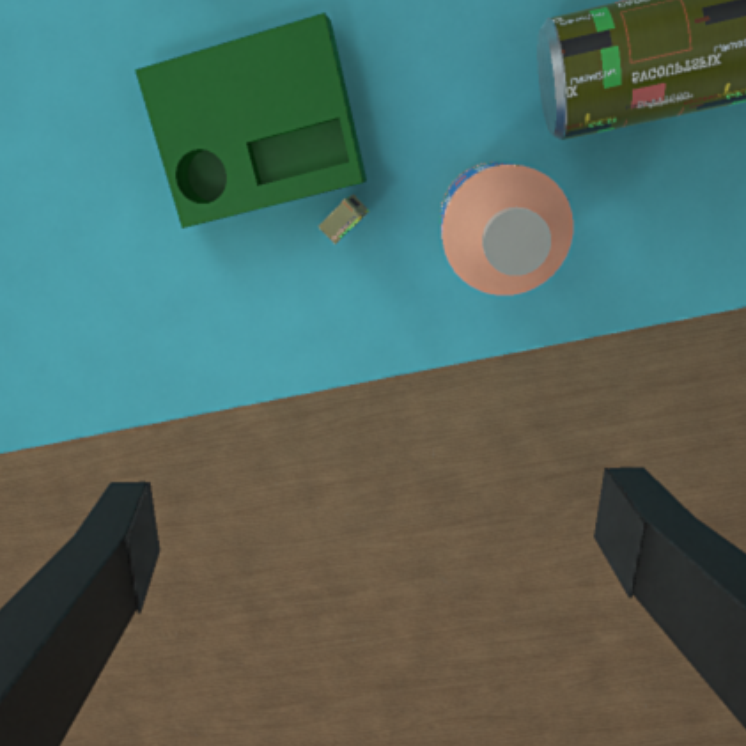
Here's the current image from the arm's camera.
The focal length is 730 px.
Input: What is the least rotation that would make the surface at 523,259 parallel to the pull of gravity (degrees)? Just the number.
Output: 90
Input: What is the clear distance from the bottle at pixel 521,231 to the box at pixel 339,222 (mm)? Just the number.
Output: 47
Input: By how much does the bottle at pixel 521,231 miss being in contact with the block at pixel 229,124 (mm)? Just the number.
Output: 51
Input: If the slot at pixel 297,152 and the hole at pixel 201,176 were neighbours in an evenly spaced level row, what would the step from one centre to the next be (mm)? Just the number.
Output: 64
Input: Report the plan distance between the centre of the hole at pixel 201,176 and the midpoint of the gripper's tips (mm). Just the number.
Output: 147
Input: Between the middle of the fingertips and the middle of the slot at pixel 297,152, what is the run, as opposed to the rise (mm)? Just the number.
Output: 100
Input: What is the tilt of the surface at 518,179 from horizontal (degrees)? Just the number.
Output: 57
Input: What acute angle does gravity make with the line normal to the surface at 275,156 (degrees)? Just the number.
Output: 0
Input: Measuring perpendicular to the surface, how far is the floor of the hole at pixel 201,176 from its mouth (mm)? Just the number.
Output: 26
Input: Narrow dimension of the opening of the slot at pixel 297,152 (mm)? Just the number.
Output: 27
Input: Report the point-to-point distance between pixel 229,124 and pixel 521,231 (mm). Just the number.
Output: 216
